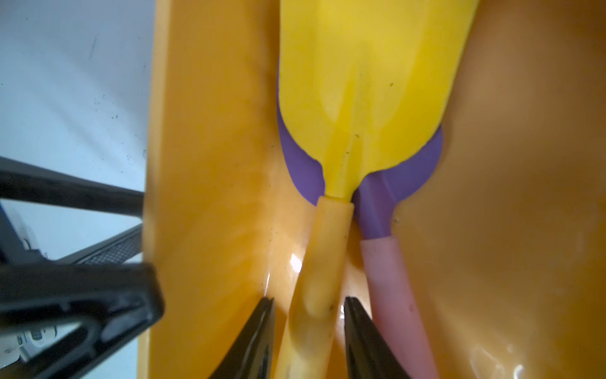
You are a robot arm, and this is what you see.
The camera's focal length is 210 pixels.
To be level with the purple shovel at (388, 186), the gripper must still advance 2.2 cm.
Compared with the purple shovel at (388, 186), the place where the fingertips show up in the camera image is lower.
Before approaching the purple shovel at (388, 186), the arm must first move 3.7 cm right and 4.7 cm up.
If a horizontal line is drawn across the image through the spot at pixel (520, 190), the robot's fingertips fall below it.
